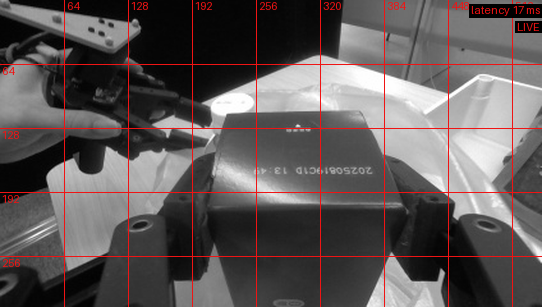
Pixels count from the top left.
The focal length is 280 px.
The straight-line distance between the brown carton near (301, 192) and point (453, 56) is 230.6cm.
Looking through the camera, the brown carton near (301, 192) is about 7.8cm away.
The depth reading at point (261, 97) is 26.8cm.
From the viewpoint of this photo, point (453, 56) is 189.6cm away.
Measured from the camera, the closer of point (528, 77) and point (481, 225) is point (481, 225).
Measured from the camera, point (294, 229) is 7.8cm away.
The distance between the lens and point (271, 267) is 9.0cm.
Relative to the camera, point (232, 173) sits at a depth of 8.5cm.
